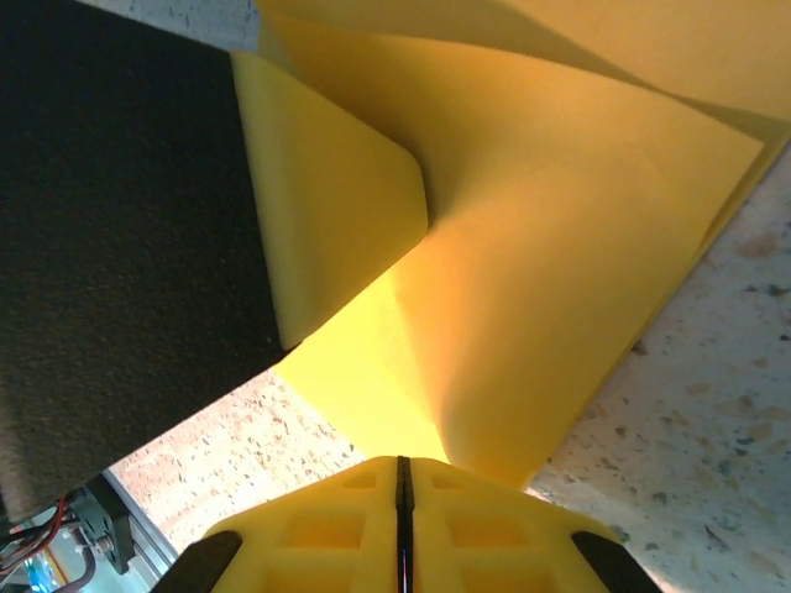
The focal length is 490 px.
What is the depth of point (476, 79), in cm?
7.7
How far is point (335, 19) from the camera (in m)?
0.09
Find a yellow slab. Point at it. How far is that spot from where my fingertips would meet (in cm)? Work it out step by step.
Where the fingertips would meet: pixel (404, 481), depth ≈ 9.3 cm
Yellow slab: pixel (581, 185), depth ≈ 7.1 cm
Ahead = object depth - fingertip depth = 7.1 - 9.3 = -2.2 cm
Right of the fingertips ≈ 2.6 cm
Down from the fingertips ≈ -5.2 cm
Distance = √(ahead² + right² + down²) = √((-2.2)² + 2.6² + (-5.2)²) = 6.2 cm
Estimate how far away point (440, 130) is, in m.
0.08
